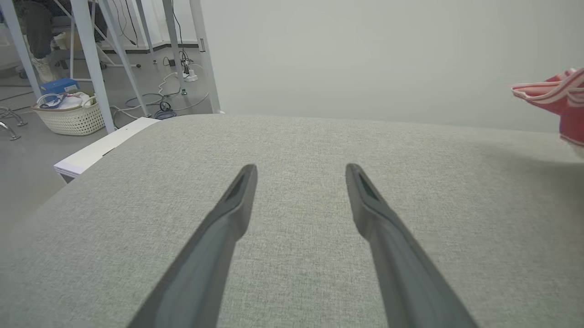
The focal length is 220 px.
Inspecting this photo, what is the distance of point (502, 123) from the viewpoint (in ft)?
2.043

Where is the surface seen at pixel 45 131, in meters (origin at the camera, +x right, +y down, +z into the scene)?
(-1.343, -0.135, 1.149)

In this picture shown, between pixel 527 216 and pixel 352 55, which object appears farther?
pixel 352 55

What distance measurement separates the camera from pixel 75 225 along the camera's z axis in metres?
0.225

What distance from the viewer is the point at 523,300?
159 mm

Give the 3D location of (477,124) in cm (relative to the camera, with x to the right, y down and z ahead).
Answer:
(54.1, -9.5, 63.1)

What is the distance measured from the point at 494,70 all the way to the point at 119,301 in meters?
0.824

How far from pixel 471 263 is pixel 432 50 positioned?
1.769 ft

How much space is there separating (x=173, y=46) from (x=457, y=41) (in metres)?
1.468

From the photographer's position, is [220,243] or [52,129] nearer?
[220,243]

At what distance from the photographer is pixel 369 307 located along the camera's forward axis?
162 millimetres

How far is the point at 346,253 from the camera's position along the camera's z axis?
0.194 metres

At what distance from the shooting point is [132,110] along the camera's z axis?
4.351 feet

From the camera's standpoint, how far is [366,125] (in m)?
0.398

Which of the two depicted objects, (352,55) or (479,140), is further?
(352,55)

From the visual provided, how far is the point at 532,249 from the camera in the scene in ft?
0.628

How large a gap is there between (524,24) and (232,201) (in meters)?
0.755
